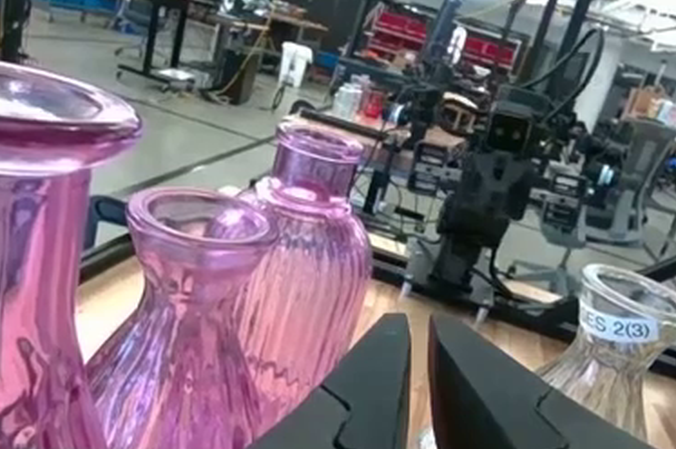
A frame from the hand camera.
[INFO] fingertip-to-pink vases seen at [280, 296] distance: 9.0 centimeters.
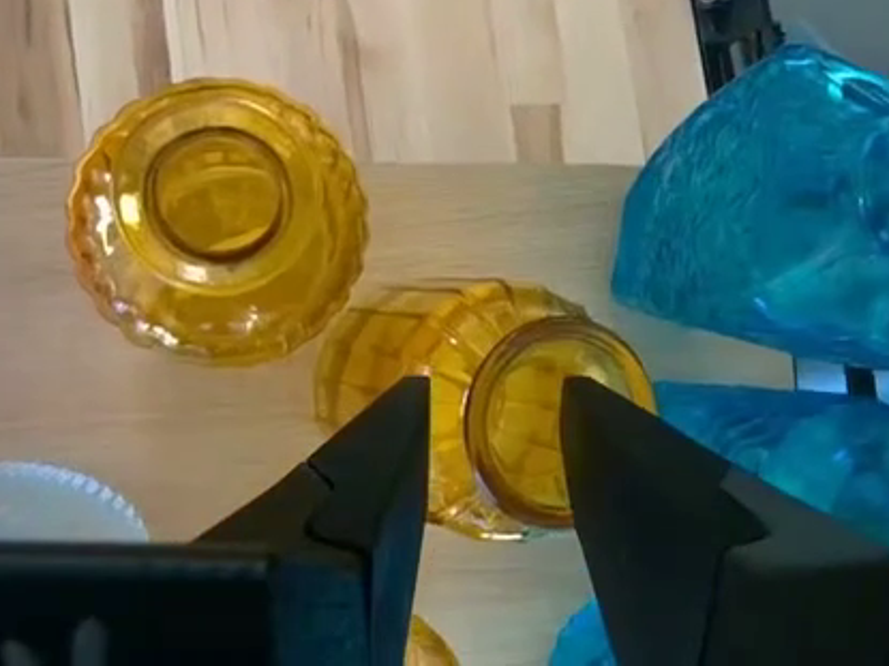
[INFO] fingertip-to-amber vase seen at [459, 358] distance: 1.2 centimeters.
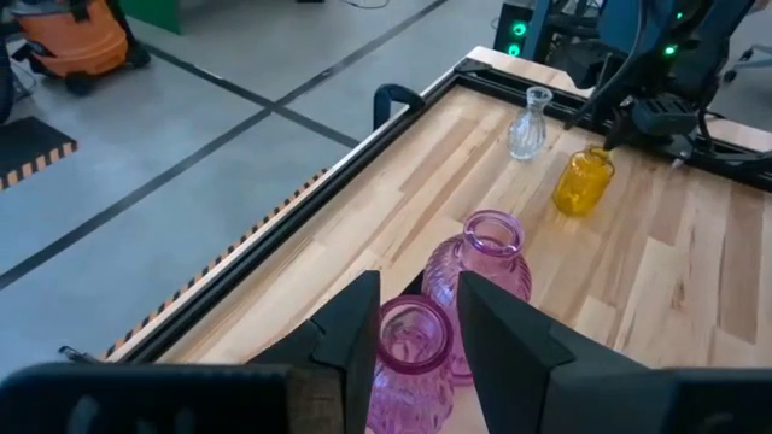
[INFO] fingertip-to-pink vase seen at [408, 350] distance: 7.2 centimeters.
